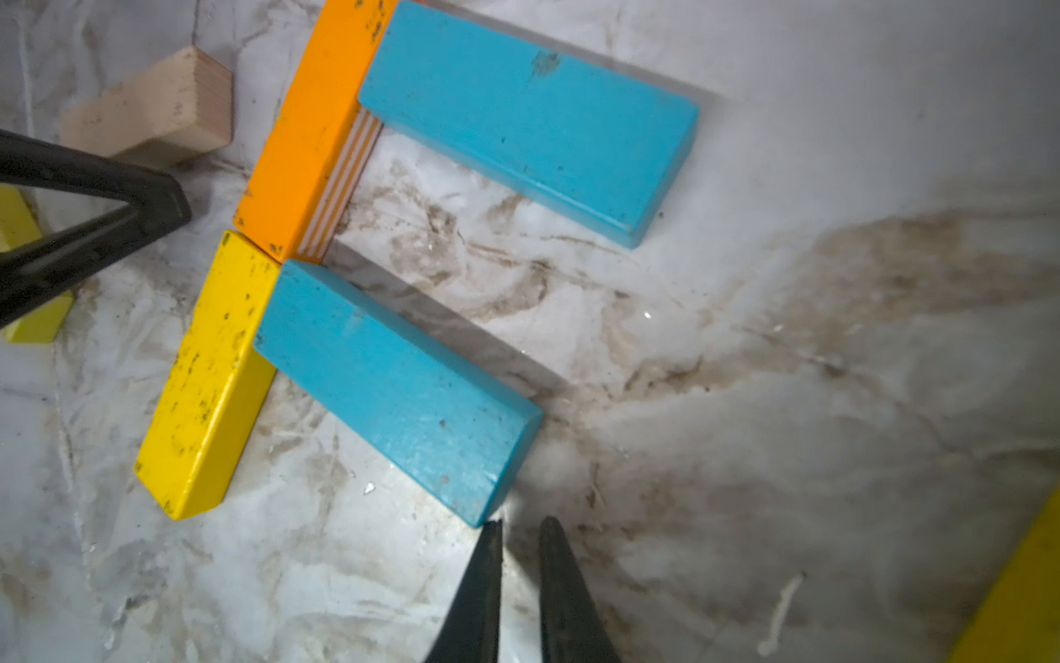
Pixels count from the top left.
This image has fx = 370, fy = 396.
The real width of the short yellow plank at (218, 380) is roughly 3.2cm.
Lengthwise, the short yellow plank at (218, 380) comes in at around 9.0cm.
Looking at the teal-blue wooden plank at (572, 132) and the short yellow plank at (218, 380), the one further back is the short yellow plank.
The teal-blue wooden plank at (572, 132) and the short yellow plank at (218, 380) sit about 12.9cm from each other.
